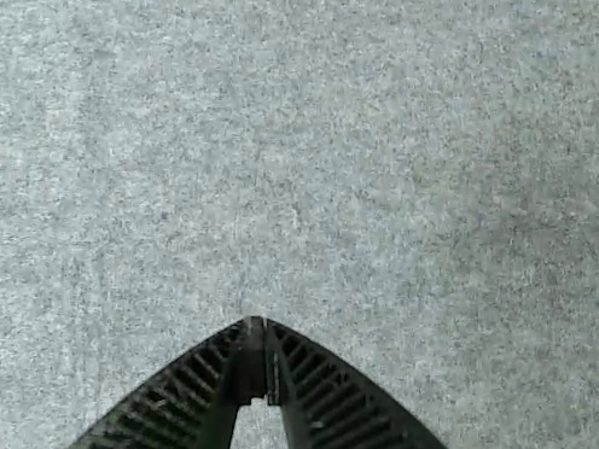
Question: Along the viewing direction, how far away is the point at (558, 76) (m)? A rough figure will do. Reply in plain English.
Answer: It's roughly 0.34 m from the lens.

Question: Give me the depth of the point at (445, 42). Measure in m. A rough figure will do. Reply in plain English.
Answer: 0.35 m from the camera.

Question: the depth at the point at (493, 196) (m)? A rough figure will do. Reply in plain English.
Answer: Looks like 0.33 m.

